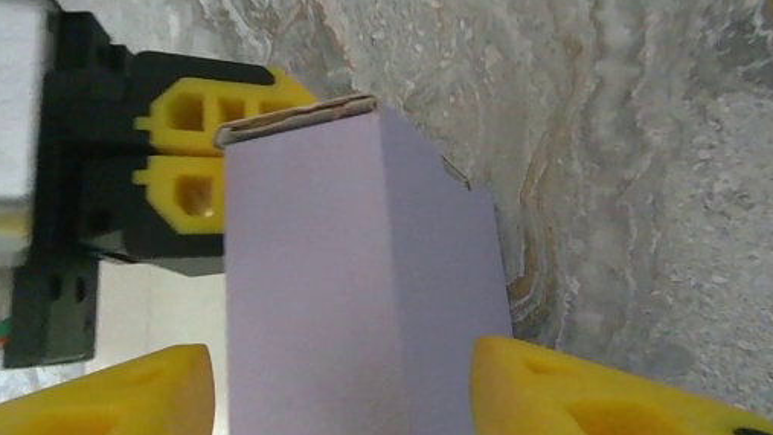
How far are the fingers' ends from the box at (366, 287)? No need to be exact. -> About 3 cm
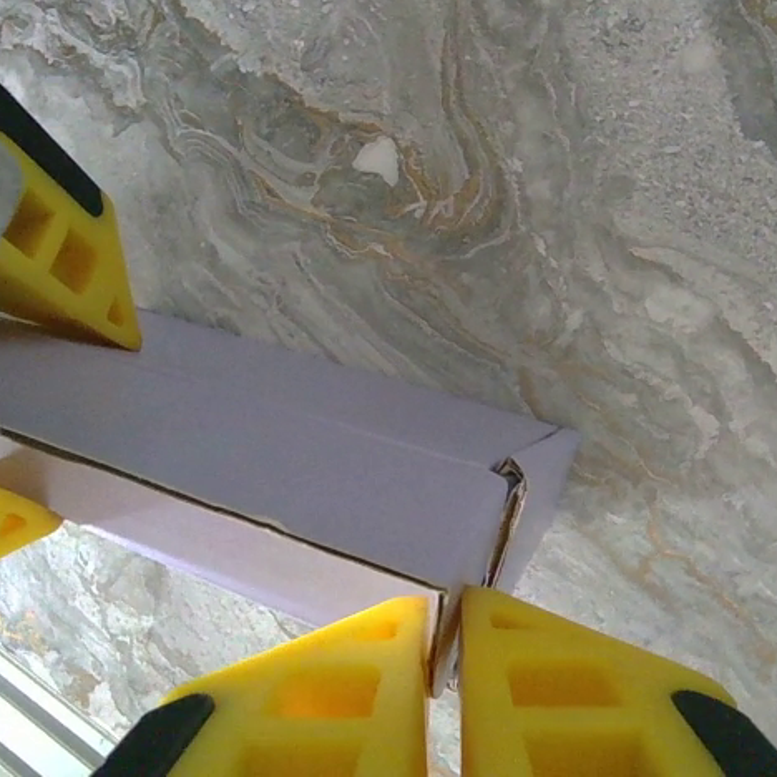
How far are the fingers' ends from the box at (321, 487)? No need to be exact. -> About 3 cm
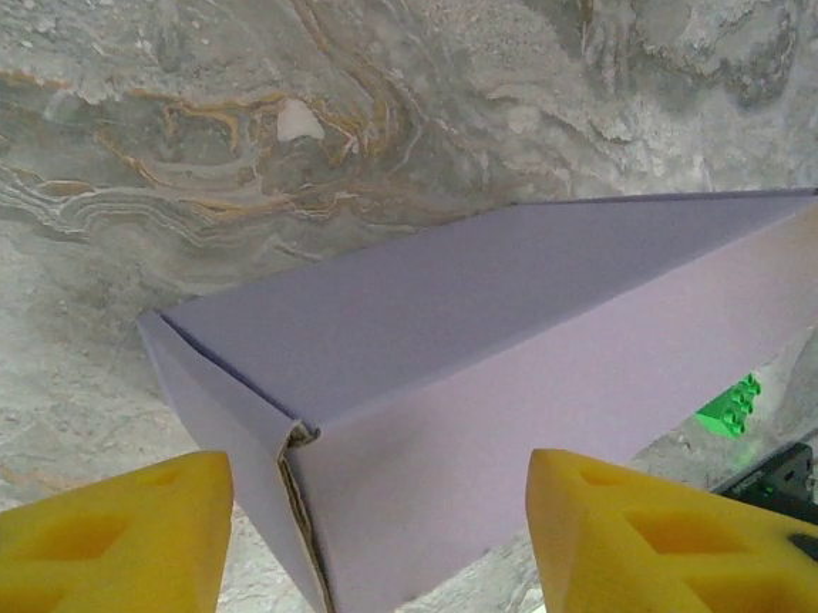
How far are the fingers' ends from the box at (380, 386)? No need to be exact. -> About 2 cm
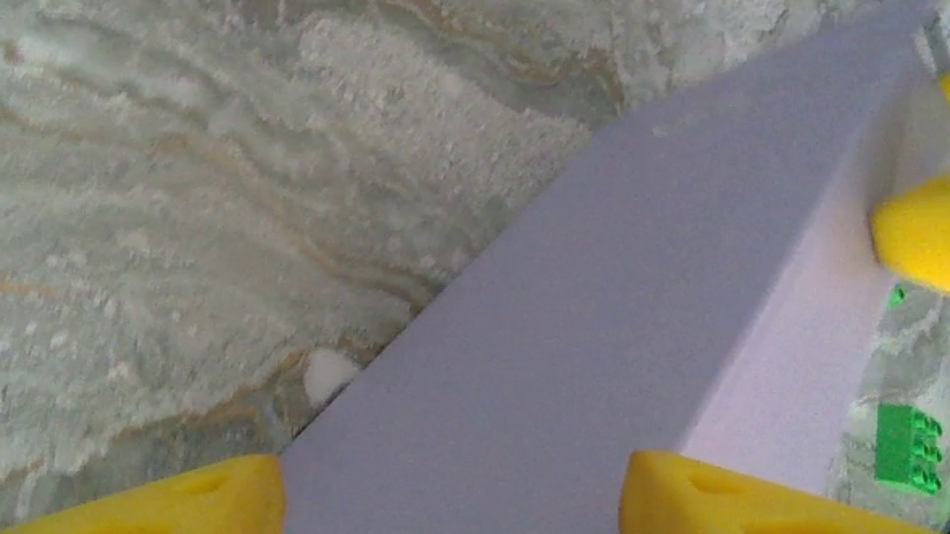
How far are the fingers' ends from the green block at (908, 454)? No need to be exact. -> About 41 cm
